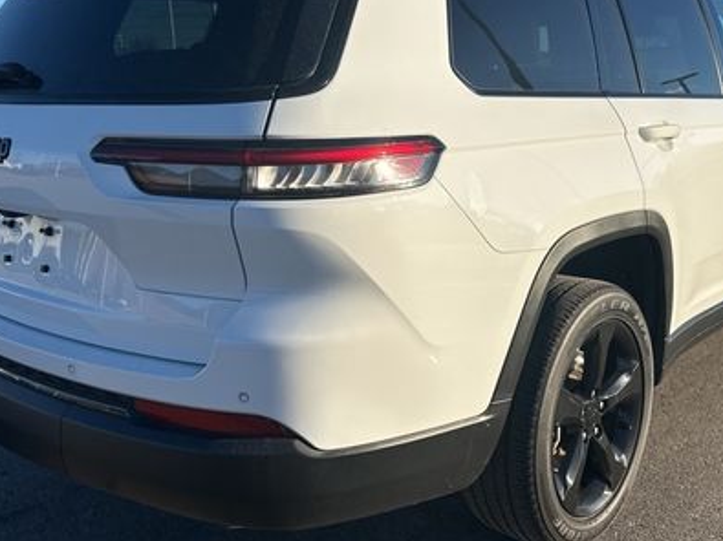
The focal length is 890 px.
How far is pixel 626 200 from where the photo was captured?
2.77 meters

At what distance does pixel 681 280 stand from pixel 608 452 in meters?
0.76

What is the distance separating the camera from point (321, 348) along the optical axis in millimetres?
1998

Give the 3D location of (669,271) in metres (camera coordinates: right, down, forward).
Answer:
(1.09, 0.00, 3.11)

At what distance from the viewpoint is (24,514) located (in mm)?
3137

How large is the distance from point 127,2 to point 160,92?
46cm

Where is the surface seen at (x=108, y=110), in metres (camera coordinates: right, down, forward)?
(-0.61, -0.39, 2.18)

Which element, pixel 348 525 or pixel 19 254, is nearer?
pixel 19 254

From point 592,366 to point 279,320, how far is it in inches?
50.0

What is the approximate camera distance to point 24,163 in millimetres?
2351

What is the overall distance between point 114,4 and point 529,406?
1.60 metres

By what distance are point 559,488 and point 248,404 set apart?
116 cm

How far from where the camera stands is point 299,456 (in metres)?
2.05

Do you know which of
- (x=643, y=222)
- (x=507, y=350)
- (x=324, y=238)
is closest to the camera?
(x=324, y=238)

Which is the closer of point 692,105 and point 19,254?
point 19,254

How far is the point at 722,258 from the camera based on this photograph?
360cm

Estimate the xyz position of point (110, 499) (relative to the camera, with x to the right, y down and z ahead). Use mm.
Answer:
(-890, 816, 3224)

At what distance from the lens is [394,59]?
84.7 inches

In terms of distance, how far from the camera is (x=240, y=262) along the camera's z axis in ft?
6.54

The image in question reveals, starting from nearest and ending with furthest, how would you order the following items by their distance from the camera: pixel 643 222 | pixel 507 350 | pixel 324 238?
pixel 324 238 < pixel 507 350 < pixel 643 222

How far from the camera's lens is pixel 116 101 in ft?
7.21

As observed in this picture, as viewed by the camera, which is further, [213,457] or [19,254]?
[19,254]

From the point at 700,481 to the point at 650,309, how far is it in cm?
68
